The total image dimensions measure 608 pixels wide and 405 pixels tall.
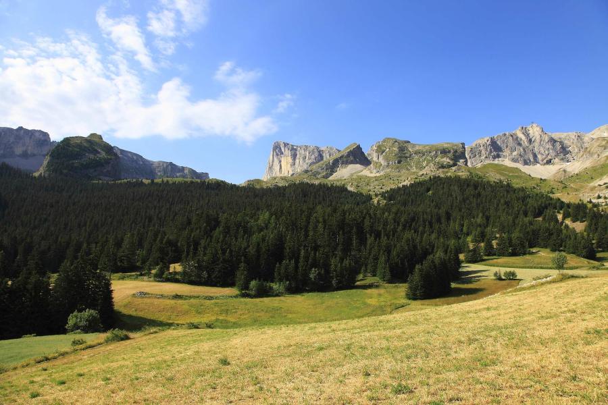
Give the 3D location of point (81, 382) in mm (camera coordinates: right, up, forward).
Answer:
(-16745, -13544, 24078)

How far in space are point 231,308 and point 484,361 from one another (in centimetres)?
6607

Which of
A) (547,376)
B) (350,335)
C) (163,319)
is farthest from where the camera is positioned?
(163,319)

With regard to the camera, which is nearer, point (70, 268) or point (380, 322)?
point (380, 322)

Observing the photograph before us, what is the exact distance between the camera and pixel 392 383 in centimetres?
1748

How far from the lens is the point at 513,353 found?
2012 cm

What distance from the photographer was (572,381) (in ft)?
48.2

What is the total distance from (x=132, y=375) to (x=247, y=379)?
10.0 metres

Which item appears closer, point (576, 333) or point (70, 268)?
point (576, 333)

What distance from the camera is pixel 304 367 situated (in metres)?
22.7

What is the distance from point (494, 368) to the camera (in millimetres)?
17859

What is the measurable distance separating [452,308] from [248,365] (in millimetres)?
32854

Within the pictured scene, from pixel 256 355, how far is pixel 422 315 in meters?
24.3

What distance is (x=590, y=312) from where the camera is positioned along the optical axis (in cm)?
2747

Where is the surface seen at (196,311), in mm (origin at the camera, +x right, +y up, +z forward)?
(-24777, -25246, 74062)

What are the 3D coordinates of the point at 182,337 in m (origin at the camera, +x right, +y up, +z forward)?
(-15.77, -17.61, 41.62)

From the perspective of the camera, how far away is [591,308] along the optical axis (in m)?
29.0

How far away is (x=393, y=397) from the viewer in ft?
51.1

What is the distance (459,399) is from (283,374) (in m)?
11.3

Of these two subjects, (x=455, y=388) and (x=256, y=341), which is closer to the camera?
(x=455, y=388)

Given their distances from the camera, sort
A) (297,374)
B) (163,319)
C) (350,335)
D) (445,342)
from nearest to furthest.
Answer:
1. (297,374)
2. (445,342)
3. (350,335)
4. (163,319)

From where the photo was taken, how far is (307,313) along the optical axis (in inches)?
2992

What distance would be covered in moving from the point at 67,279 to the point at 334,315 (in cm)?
5851
